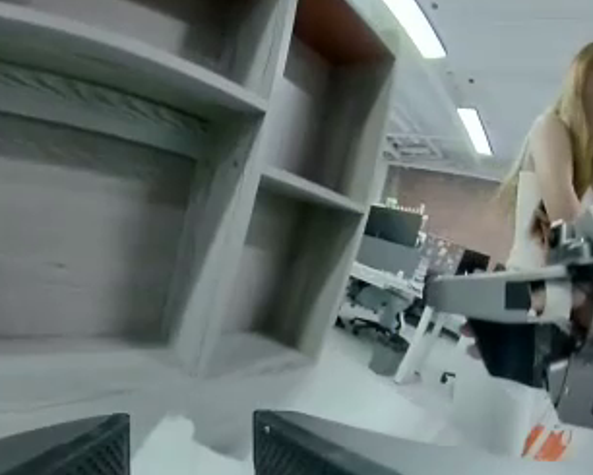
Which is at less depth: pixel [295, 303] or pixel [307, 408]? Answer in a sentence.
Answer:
That would be pixel [307, 408].
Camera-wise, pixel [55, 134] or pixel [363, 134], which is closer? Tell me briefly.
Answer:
Going with pixel [55, 134].
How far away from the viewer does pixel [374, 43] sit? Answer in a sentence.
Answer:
It's about 471mm away.
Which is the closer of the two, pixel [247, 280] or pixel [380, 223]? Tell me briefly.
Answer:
Closer: pixel [247, 280]
